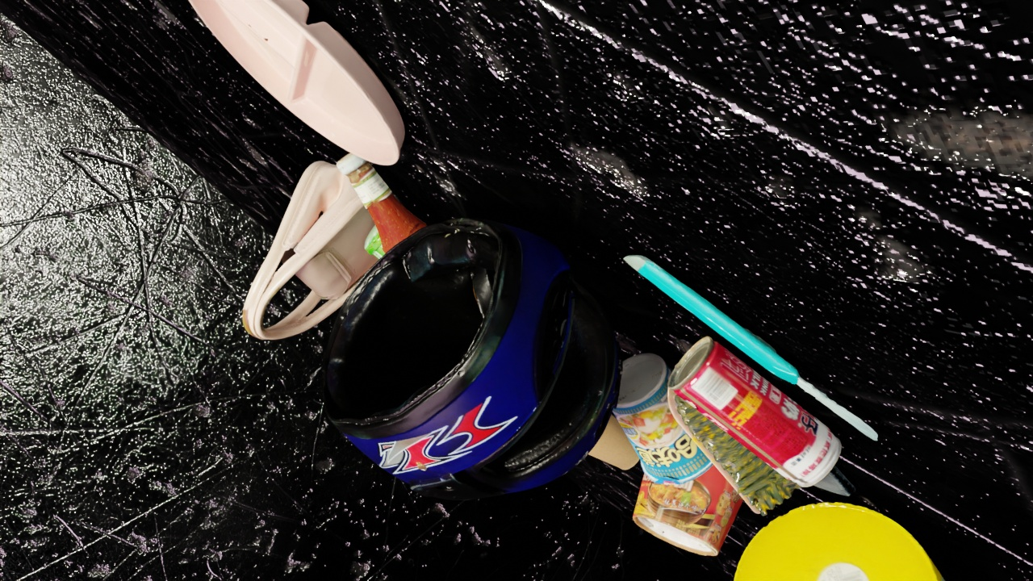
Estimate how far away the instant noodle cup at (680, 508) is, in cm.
91.8
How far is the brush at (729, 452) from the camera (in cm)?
65.8
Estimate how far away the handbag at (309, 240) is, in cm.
94.6
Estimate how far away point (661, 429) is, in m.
0.70
